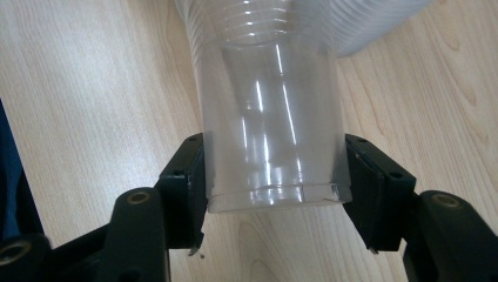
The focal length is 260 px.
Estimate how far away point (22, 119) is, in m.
0.169
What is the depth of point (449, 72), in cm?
22.0
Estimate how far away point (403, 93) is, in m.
0.212
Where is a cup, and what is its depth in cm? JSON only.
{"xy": [263, 55], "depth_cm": 8.0}
